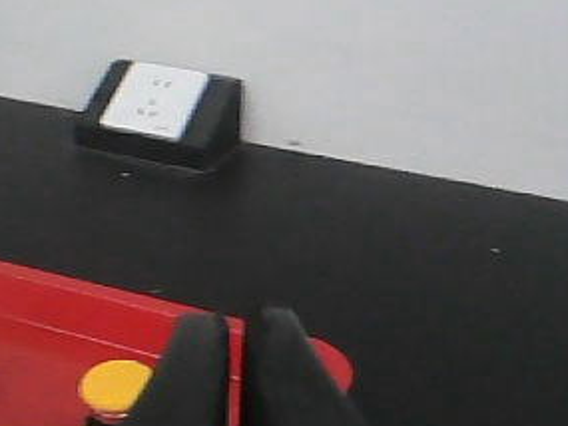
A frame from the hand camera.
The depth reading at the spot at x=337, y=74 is 96.0 centimetres.
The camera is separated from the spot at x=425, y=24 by 90.9 centimetres.
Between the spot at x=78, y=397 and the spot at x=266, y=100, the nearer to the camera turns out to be the spot at x=78, y=397.
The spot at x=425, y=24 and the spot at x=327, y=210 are 19.6 centimetres apart.
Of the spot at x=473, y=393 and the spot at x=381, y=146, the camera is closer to the spot at x=473, y=393.
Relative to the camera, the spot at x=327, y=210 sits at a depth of 88.4 centimetres.
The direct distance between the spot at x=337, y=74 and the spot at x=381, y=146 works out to 8.3 centimetres.
